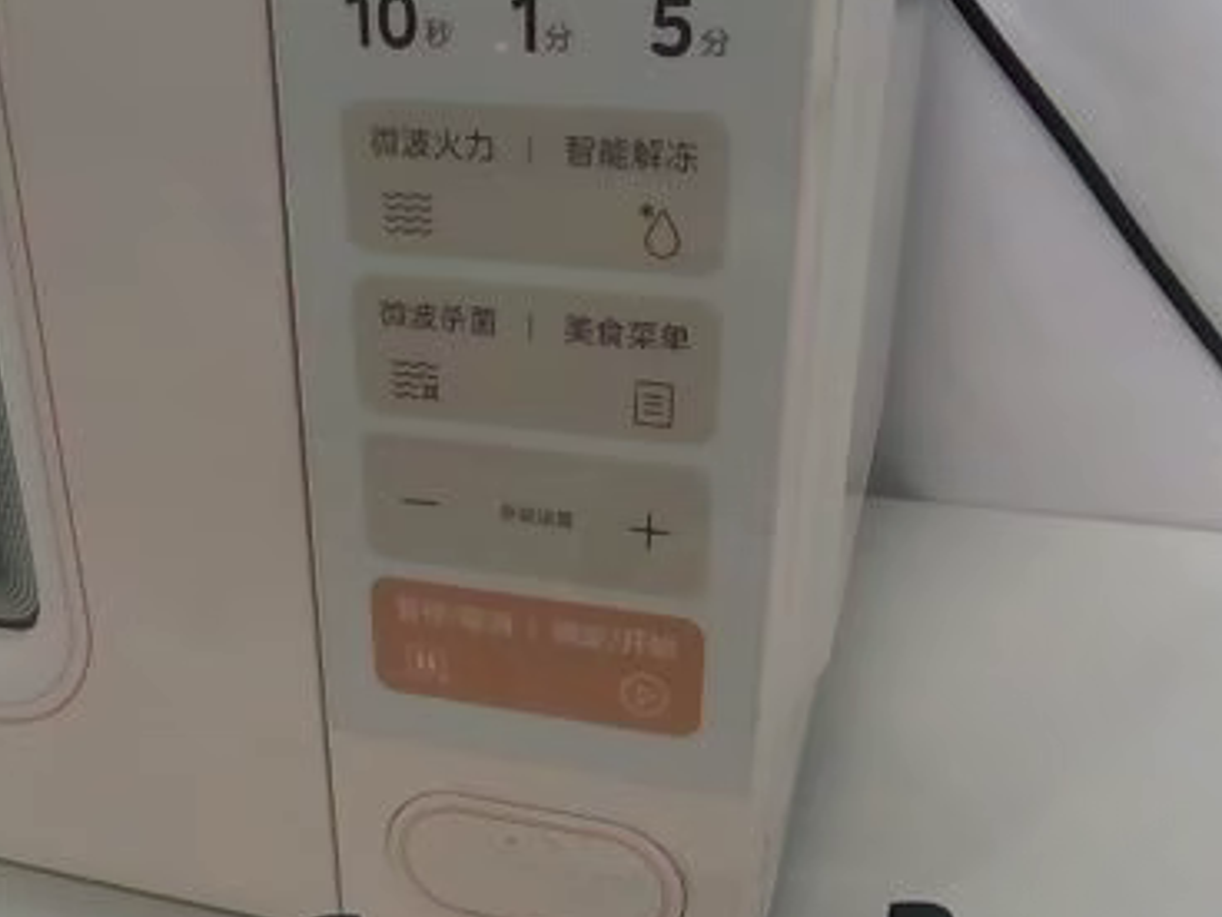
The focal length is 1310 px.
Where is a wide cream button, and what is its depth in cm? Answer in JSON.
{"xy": [539, 872], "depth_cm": 24.7}
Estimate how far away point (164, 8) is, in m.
0.197
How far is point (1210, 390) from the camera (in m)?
0.468
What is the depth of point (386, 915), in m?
0.263
